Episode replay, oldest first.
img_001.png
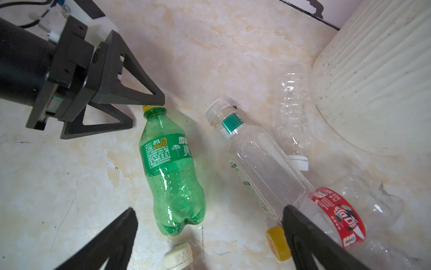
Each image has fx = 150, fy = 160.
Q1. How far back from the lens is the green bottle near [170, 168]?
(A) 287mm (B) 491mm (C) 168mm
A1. (C)

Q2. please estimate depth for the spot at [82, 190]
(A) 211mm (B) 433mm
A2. (A)

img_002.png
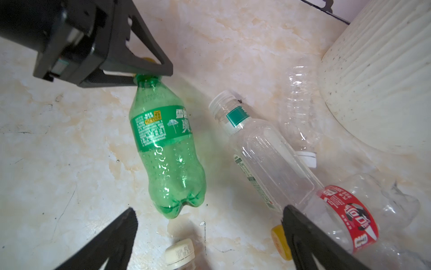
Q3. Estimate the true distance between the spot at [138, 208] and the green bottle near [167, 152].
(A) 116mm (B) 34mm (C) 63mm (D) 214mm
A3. (A)

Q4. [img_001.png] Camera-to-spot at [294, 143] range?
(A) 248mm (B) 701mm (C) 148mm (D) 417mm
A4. (A)

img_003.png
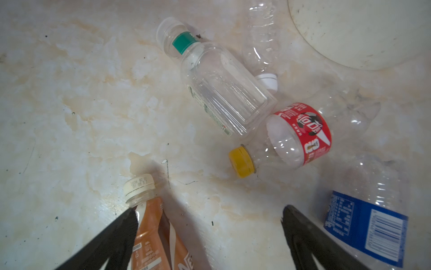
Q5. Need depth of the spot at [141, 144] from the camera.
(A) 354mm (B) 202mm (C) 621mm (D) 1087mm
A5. (B)

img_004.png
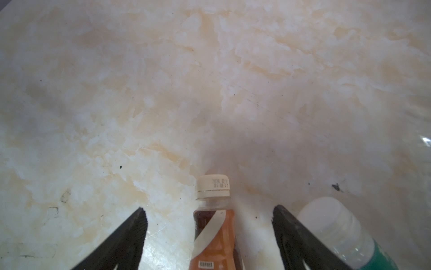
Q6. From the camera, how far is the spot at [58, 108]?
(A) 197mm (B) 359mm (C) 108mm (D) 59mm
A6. (A)

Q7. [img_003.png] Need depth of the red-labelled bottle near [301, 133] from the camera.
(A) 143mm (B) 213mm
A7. (A)

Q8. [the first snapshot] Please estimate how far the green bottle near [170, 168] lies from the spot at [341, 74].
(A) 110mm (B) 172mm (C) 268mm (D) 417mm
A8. (C)

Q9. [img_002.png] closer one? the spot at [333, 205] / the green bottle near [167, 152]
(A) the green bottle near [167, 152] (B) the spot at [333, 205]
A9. (A)

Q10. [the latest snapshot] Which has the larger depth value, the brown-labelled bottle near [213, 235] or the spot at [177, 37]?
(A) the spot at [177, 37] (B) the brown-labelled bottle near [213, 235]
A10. (A)

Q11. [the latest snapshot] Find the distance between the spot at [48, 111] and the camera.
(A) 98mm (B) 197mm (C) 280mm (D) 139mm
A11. (B)

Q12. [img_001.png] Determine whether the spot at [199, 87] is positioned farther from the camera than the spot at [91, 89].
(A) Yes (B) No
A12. (A)

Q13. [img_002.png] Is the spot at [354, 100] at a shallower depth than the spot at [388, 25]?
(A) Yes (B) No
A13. (B)

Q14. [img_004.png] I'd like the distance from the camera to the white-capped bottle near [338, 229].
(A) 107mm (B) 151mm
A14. (A)

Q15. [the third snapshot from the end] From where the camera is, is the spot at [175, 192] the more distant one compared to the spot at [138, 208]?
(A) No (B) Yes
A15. (A)

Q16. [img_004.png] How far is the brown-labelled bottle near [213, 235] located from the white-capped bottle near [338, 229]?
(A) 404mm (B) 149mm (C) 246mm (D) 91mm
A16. (D)

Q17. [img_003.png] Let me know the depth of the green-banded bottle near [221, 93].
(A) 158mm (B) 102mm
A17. (A)

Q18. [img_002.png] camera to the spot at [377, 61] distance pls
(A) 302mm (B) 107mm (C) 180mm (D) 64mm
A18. (C)

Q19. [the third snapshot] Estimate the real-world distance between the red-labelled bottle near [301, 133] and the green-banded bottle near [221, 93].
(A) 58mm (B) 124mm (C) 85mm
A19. (C)

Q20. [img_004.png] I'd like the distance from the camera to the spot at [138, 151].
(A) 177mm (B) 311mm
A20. (A)

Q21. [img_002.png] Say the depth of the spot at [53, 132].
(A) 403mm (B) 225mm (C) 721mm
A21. (B)

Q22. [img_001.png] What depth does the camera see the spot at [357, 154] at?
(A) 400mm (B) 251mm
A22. (B)

